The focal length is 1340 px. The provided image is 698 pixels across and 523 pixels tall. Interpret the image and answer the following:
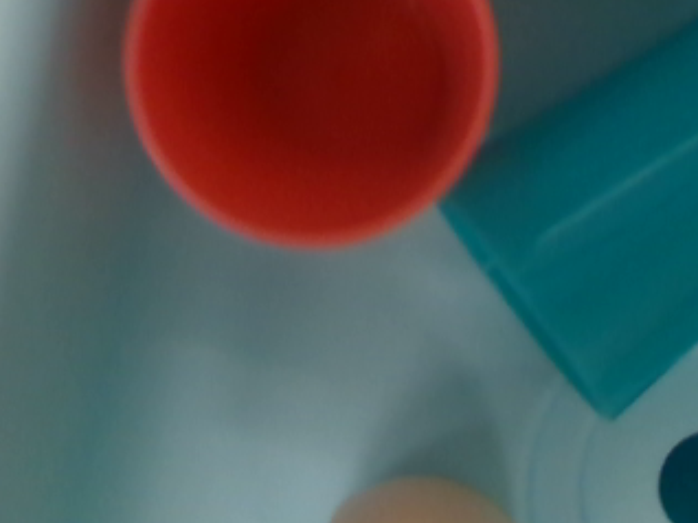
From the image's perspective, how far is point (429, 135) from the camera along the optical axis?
187mm

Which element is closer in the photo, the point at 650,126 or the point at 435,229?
the point at 650,126

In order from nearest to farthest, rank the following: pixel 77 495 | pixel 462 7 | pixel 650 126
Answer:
pixel 462 7 → pixel 650 126 → pixel 77 495

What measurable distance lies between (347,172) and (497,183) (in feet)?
0.077

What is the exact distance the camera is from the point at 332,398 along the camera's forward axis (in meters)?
0.208

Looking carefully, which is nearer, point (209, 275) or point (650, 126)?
point (650, 126)

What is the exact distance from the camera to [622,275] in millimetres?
175

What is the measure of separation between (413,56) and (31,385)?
0.074m

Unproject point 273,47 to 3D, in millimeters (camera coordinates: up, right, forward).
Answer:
(32, -11, 197)

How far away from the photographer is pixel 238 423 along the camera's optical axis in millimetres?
209

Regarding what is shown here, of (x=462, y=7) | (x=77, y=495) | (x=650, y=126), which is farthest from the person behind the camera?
(x=77, y=495)

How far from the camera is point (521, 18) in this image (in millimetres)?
197

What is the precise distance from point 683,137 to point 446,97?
0.032m

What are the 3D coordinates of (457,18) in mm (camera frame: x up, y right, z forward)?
(30, 13, 165)

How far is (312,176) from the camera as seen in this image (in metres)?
0.186

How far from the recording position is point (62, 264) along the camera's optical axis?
16.7 cm

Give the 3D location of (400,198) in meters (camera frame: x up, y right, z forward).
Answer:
(0.007, 0.006, 0.158)

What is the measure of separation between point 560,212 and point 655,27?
0.122 ft

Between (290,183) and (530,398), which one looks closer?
(290,183)

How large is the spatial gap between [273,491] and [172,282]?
0.120ft

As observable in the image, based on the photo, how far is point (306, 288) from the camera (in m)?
0.206

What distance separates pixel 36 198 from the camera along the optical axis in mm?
152
